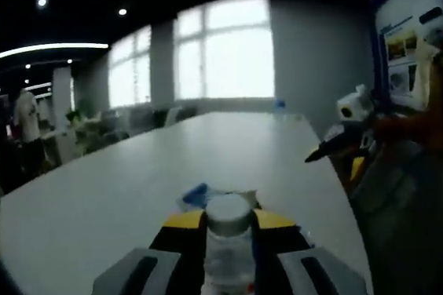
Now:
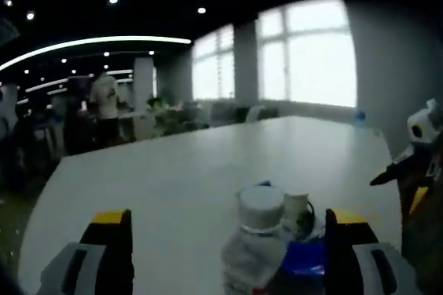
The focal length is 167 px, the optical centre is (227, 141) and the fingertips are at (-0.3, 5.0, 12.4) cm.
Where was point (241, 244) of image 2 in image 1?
[222, 253]
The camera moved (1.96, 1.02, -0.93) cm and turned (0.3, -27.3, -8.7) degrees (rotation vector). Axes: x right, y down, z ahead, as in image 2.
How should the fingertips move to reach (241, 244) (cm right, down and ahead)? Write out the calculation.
Match in image 1: (222, 253)
Lens distortion: too large to triangulate
Estimated depth ≈ 10.6 cm
Right of the camera ≈ 1.0 cm
Down from the camera ≈ 7.7 cm
Offset = (right, down, depth) − fingertips = (1.0, 7.7, 10.6) − (-0.3, 5.0, 12.4) = (1.3, 2.7, -1.8) cm
Between the fingers? no
